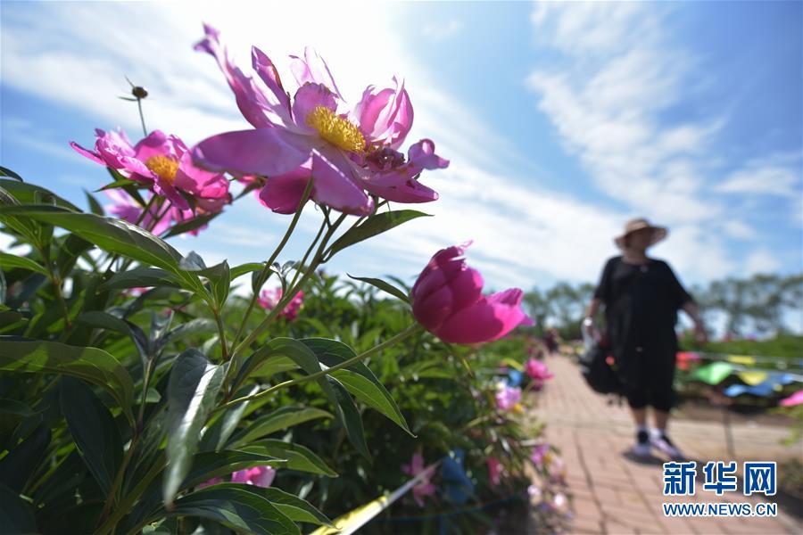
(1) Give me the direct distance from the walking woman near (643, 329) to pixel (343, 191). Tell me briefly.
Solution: Best guess: 11.2 ft.
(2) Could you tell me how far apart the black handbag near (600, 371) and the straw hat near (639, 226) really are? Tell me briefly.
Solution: Looks like 3.4 ft.
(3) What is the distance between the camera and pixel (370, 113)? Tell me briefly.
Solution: About 2.8 ft.
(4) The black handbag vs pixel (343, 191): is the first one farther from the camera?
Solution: Yes
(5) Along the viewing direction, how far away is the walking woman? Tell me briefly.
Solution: Approximately 12.0 ft.
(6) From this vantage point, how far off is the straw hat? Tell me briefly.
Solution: Roughly 12.5 ft.
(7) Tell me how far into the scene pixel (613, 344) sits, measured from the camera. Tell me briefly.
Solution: 12.7 ft from the camera.
